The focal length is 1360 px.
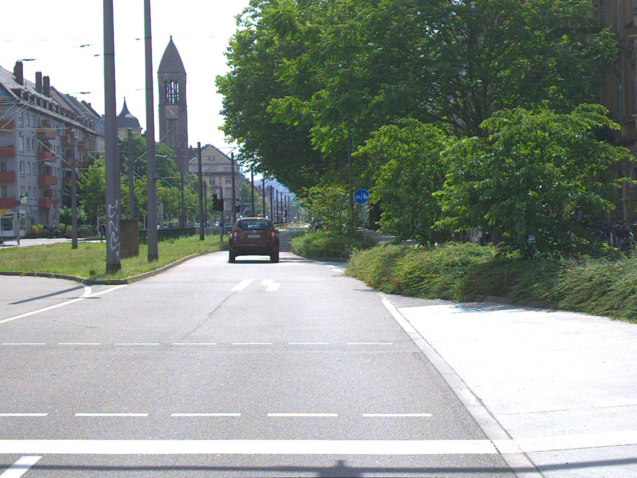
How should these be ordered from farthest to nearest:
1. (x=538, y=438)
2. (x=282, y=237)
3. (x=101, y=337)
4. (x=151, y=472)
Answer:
(x=282, y=237) > (x=101, y=337) > (x=538, y=438) > (x=151, y=472)

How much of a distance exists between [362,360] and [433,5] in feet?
126

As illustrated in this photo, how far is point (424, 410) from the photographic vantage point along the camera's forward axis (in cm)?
1052

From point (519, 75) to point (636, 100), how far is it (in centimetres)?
564

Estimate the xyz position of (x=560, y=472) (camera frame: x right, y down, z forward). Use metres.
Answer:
(1.40, 1.34, 7.89)

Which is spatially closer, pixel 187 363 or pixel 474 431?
pixel 474 431

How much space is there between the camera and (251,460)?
8455 millimetres

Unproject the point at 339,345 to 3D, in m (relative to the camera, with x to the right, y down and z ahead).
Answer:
(0.25, 1.24, 15.86)

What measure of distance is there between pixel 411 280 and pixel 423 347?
11147 millimetres

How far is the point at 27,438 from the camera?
9.17 m

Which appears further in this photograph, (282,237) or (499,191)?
(282,237)

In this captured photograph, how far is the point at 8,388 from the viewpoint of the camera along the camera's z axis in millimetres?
11843

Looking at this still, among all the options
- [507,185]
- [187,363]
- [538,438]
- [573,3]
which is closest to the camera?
[538,438]

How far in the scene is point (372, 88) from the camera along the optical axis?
5659 centimetres

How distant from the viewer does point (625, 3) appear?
5786 centimetres

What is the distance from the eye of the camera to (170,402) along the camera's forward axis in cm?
1085

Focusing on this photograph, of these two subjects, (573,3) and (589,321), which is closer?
(589,321)

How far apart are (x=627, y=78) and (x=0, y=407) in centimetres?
5050

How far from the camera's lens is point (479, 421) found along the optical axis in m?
9.94

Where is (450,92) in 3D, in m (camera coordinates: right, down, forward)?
(5.34, -5.86, 54.98)

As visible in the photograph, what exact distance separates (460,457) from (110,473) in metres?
2.17

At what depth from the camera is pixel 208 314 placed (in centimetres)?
2184

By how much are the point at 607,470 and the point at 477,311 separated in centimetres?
1295
